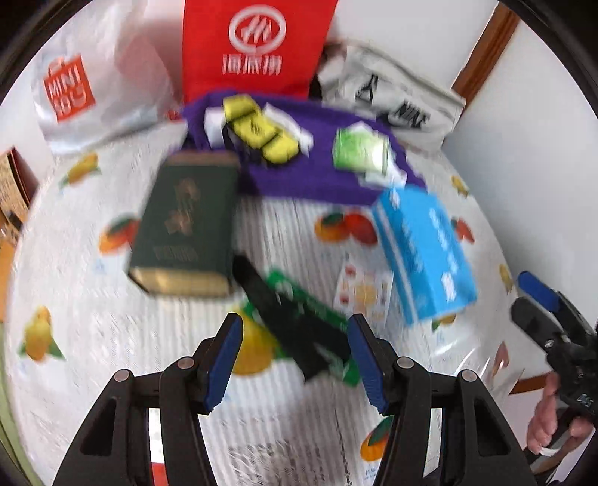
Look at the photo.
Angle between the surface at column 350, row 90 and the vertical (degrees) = 22 deg
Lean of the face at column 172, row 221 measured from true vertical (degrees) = 89 deg
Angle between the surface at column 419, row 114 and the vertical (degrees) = 20 deg
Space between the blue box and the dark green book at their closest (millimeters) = 164 mm
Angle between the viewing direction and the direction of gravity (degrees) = 34 deg
